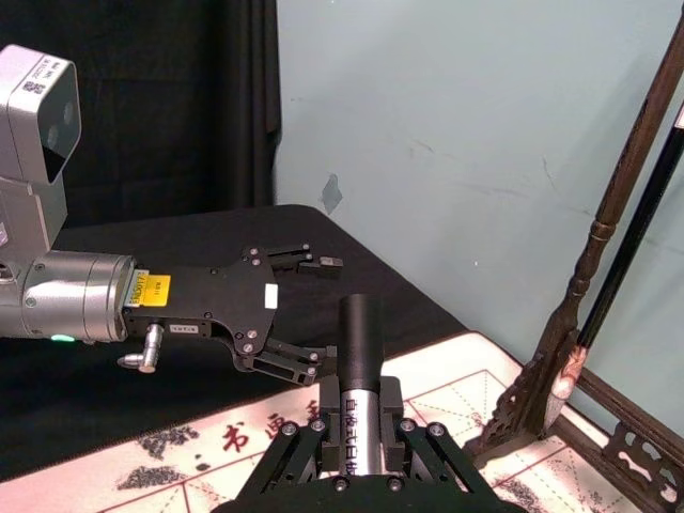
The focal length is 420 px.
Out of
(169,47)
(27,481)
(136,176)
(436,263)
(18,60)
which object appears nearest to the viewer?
(18,60)

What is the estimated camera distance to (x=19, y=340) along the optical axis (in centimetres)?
40.7

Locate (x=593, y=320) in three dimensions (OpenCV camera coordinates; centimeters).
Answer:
(15.5, 3.9, 25.4)

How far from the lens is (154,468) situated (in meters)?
0.305

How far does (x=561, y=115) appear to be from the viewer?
1.204ft

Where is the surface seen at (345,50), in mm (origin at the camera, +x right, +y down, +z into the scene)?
(9, -307, 625)

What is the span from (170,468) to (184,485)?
0.061 feet

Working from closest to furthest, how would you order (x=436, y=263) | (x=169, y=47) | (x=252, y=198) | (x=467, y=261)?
(x=467, y=261) → (x=436, y=263) → (x=169, y=47) → (x=252, y=198)

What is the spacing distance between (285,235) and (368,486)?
567mm

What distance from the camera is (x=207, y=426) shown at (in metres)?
0.341

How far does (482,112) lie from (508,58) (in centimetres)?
5.6

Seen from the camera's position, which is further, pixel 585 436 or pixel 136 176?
pixel 136 176

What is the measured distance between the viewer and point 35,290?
9.46 inches

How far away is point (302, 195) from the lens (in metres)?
0.826

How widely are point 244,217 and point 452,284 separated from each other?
37.0cm

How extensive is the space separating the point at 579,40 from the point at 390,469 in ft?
1.213

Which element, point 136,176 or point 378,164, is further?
point 136,176

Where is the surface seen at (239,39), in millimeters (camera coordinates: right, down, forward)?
(-178, -389, 747)

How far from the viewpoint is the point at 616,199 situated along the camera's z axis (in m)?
0.243

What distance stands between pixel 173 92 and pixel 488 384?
2.361ft

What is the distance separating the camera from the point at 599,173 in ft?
1.138

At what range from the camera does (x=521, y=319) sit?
1.424 feet

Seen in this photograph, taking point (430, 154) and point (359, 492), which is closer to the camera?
point (359, 492)
